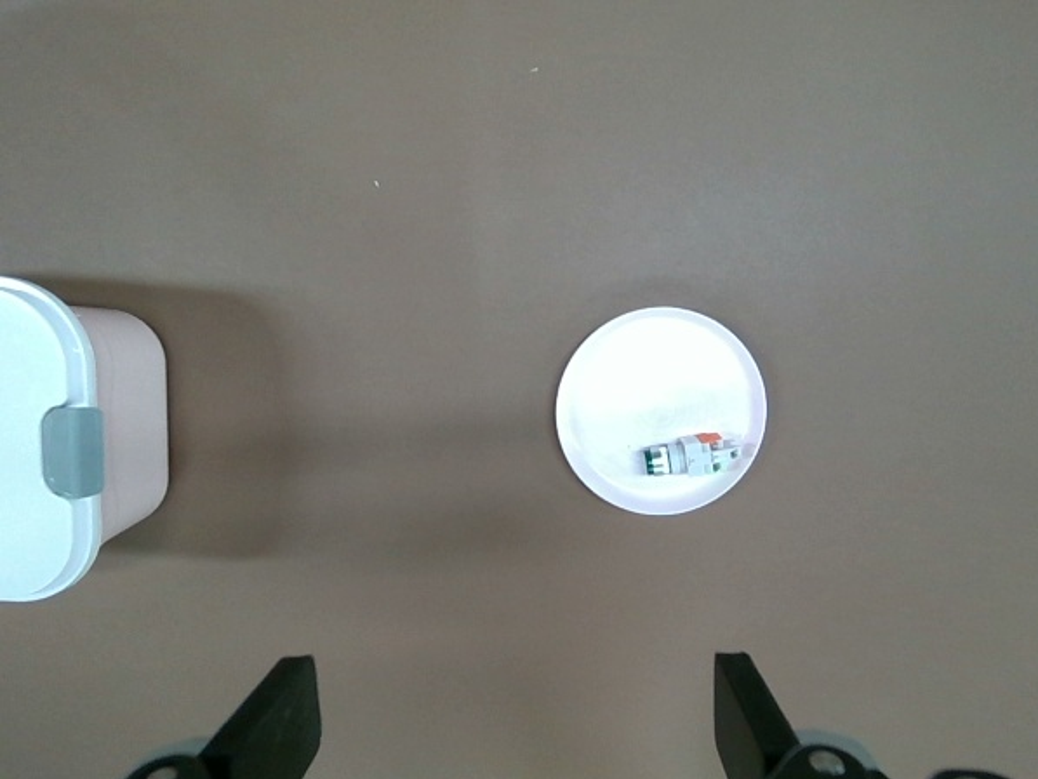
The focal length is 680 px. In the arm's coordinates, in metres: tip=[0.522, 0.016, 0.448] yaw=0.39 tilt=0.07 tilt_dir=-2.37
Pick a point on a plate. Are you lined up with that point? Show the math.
Plate: at (602, 376)
Where the gripper would land: (574, 417)
Error right in the image ≈ 0.025 m
Error up in the image ≈ 0.036 m
Image right, in the arm's axes = (cos(yaw), sin(yaw)) = (cos(0.39), sin(0.39)) = (0.925, 0.380)
Image up, in the arm's axes = (-sin(yaw), cos(yaw)) = (-0.380, 0.925)
Move = error right × image right + error up × image up = 0.025 × (0.925, 0.380) + 0.036 × (-0.380, 0.925) = (0.009, 0.043) m
Target = tip + move = (0.522, 0.016) + (0.009, 0.043) = (0.531, 0.059) m
Length of the move = √(0.009² + 0.043²) = 0.044 m
Lined up (within 0.02 m)? 0.044 ≥ 0.02, so no
